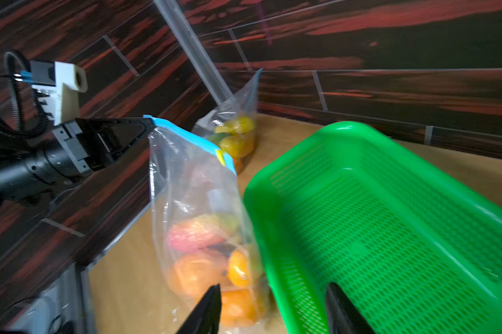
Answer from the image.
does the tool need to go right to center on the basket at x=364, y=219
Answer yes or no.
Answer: yes
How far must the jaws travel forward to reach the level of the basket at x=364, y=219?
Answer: Roughly 9.0 inches.
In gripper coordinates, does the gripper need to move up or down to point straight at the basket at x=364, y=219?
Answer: Down.
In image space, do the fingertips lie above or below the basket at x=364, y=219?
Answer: Below.
